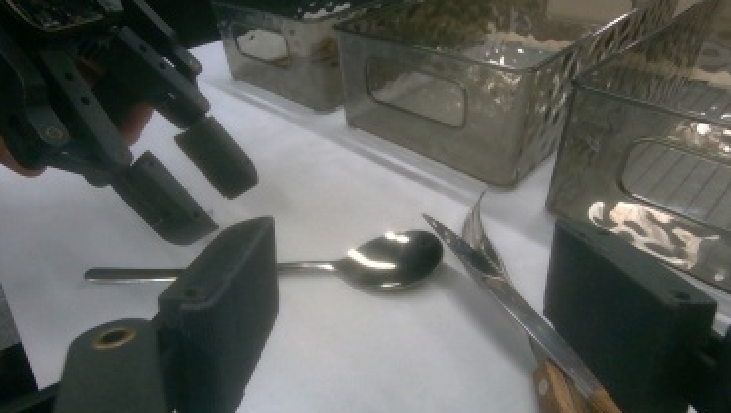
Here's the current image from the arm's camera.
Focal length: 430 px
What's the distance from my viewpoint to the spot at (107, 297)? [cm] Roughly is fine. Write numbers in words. Twenty-two centimetres
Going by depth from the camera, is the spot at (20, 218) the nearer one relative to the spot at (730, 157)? No
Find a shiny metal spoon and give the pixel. (390, 261)
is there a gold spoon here No
